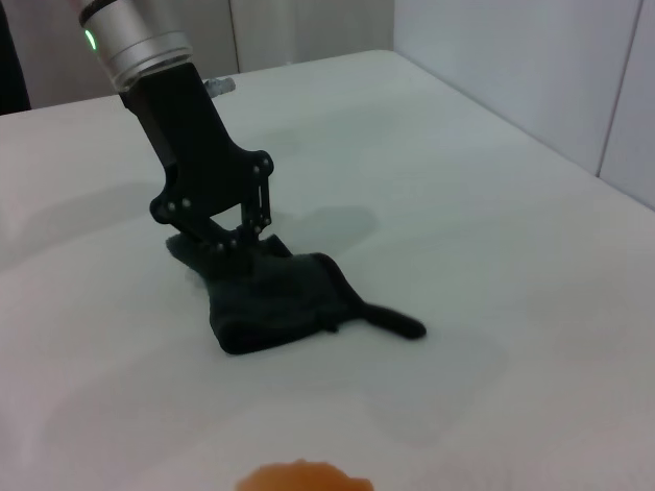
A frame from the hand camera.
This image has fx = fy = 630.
I need to know: is the surface at (361, 101) over 50in from the camera? True or false? Answer: False
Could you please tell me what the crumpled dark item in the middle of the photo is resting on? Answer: The crumpled dark item is resting on a white surface.
Guess how far the rag at (286, 299) is from the lens. Answer: ~16.3in
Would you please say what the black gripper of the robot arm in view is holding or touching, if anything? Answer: A dark piece of cloth
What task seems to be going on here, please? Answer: Handling a cloth, perhaps folding or wiping
camera to the surface at (403, 25) distance pls Answer: ~31.2in
